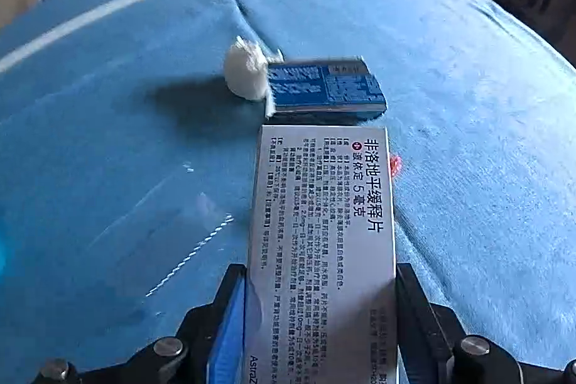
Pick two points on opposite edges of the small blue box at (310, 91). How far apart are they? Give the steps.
Physical size ≈ 8.6 cm
Edge pixels: (270, 93), (380, 89)
Size in pixels = sqrt((380 - 270)^2 + (93 - 89)^2) = 110 px
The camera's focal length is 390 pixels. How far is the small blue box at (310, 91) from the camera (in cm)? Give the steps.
Distance from the camera = focal length * physical size / size in pixels = 390 * 8.6 / 110 = 30.5 cm
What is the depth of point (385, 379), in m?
0.09
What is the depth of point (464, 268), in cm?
24.7
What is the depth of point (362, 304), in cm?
10.1
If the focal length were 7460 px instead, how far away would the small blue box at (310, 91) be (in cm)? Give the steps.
Distance from the camera = focal length * physical size / size in pixels = 7460 * 8.6 / 110 = 583.2 cm
